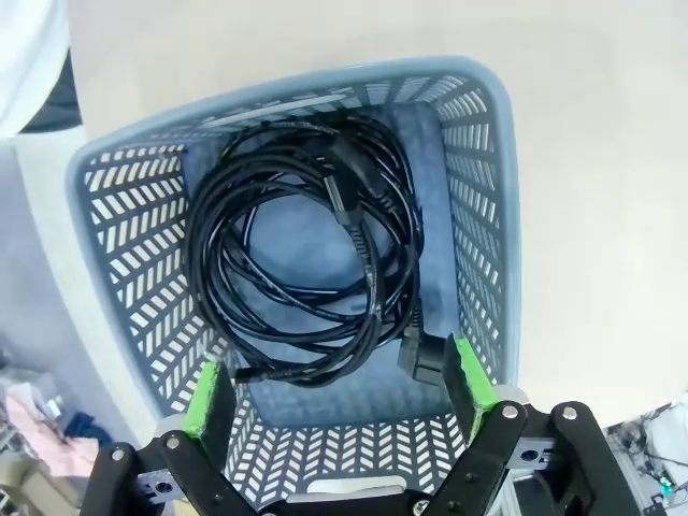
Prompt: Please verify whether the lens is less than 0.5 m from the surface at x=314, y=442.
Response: Yes.

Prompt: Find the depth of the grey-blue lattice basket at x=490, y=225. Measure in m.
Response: 0.187

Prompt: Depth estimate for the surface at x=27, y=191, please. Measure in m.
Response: 1.210

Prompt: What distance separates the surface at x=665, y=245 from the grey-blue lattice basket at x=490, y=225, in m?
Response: 0.247

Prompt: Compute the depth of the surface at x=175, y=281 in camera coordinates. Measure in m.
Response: 0.265

